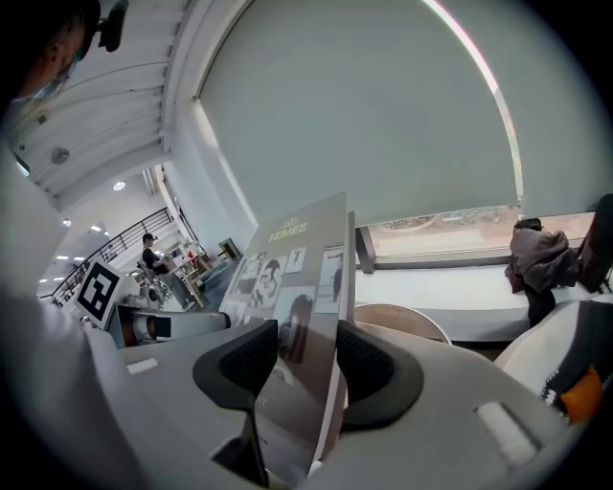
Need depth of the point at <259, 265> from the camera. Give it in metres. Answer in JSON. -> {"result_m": 0.157}
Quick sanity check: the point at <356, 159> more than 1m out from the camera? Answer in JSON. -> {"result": false}
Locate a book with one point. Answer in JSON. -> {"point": [301, 268]}
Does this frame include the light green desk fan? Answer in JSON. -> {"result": false}
